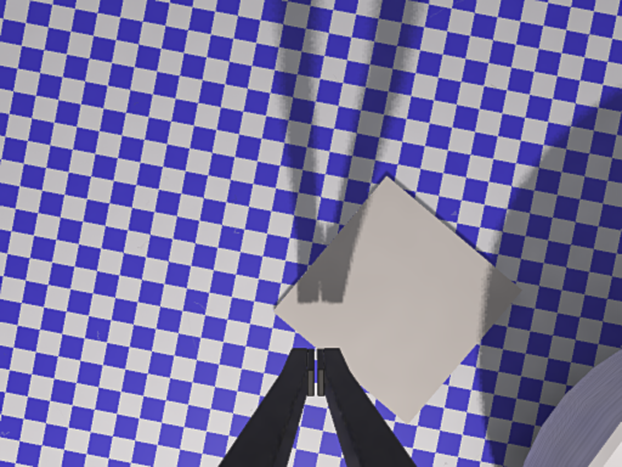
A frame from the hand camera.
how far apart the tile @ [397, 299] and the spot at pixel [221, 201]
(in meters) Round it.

0.08 m

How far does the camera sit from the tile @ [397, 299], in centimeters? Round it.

17 cm

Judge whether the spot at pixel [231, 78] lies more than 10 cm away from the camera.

Yes

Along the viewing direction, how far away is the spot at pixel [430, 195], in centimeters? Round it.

17 cm

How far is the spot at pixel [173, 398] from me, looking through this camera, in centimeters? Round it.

17 cm

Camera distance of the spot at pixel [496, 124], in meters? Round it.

0.17 m

